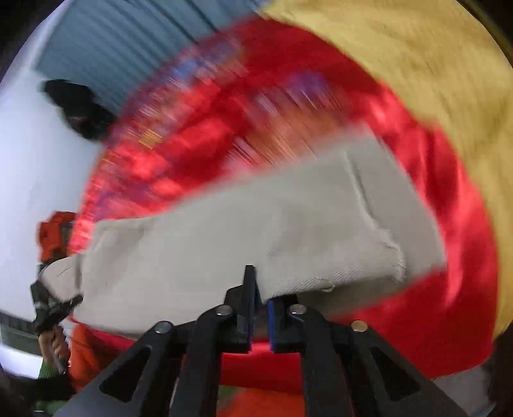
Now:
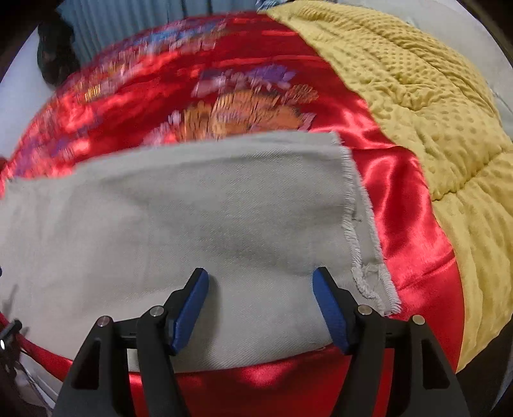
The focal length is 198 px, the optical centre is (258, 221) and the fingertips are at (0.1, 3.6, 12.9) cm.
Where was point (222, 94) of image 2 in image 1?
[270, 112]
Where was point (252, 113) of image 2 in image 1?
[301, 123]
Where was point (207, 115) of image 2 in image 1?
[266, 135]
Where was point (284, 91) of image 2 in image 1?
[320, 96]
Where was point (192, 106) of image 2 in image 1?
[250, 130]
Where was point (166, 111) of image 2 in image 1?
[229, 140]
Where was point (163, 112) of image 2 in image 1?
[227, 140]
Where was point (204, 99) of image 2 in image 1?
[257, 121]
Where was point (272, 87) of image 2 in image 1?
[309, 94]
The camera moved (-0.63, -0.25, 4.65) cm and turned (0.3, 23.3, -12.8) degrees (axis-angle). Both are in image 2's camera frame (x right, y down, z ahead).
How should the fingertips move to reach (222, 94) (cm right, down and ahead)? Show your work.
Match in image 1: (270, 112)
Lens distortion: too large to triangulate
Depth ≈ 19.9 cm
Right of the camera ≈ -4.3 cm
Down from the camera ≈ -15.2 cm
Offset = (right, down, depth) − fingertips = (-4.3, -15.2, 19.9) − (0.1, 3.6, 12.9) = (-4.4, -18.8, 7.0) cm
Would closing now pinch that exact spot? no
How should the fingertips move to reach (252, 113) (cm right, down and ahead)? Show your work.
Match in image 1: (301, 123)
Lens distortion: too large to triangulate
Depth ≈ 17.4 cm
Right of the camera ≈ -0.6 cm
Down from the camera ≈ -10.6 cm
Offset = (right, down, depth) − fingertips = (-0.6, -10.6, 17.4) − (0.1, 3.6, 12.9) = (-0.7, -14.2, 4.5) cm
Would closing now pinch that exact spot? no
